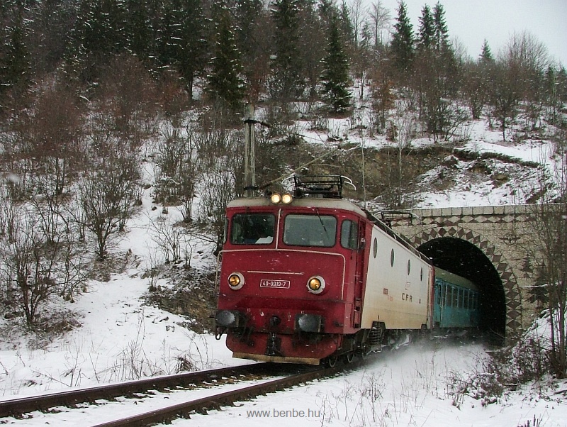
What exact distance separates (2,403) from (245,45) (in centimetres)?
4557

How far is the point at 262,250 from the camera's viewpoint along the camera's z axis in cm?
980

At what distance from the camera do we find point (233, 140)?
3034 centimetres

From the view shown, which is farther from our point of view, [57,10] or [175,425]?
[57,10]

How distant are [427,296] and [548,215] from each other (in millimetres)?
7007

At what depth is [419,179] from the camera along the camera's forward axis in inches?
1248

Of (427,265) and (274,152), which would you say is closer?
(427,265)

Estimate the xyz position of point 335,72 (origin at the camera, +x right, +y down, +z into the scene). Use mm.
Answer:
(4027, -10875, 41688)

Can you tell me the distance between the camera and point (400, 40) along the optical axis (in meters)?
56.8

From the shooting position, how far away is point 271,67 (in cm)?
4431

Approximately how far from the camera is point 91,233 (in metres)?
24.3

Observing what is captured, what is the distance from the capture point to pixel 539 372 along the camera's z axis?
973cm

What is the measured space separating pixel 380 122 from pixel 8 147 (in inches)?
923

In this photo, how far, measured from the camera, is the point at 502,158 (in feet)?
99.7

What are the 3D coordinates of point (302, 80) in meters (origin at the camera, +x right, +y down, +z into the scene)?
(1.56, -11.07, 44.91)

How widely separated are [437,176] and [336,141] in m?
6.76

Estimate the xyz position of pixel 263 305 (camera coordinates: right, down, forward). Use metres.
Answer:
(-0.36, 1.63, 9.58)

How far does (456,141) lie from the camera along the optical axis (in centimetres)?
3438

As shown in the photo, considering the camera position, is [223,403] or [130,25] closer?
[223,403]

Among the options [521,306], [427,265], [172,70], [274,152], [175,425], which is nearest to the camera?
[175,425]

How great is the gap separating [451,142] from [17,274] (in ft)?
87.3

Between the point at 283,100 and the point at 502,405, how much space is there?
3086 centimetres

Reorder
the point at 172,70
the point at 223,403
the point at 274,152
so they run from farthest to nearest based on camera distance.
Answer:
1. the point at 172,70
2. the point at 274,152
3. the point at 223,403
